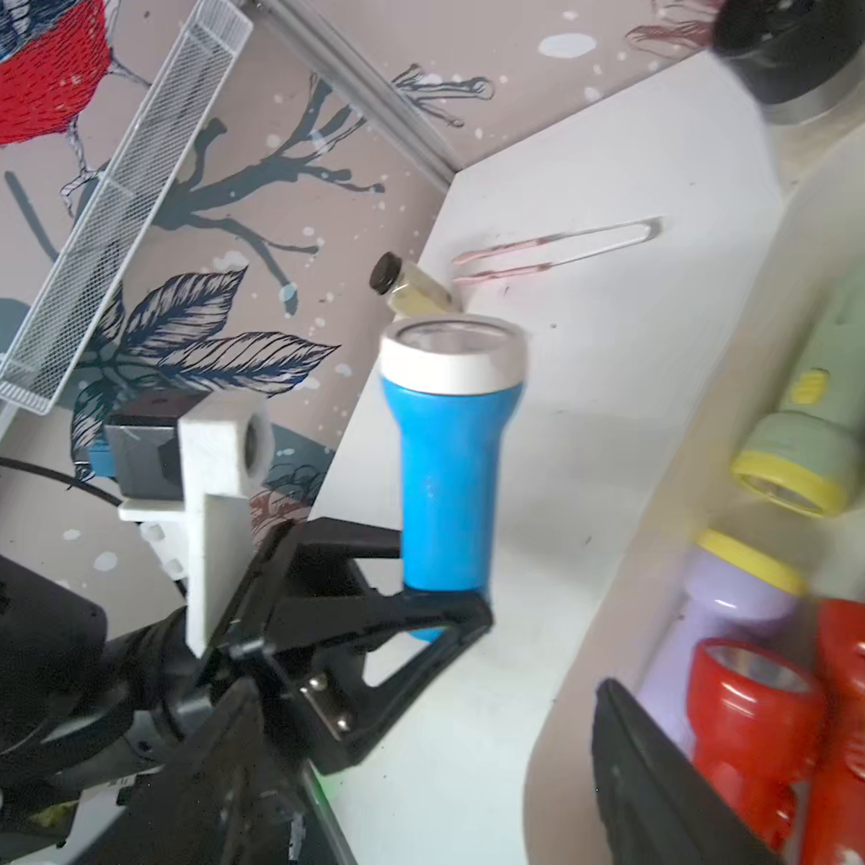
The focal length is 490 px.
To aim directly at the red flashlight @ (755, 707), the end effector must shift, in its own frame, down.
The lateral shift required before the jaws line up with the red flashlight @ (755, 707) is 12 centimeters right.
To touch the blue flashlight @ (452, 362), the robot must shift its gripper 1 centimeter right, 4 centimeters up and 7 centimeters forward.
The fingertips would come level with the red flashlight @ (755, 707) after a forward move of 6 centimeters.
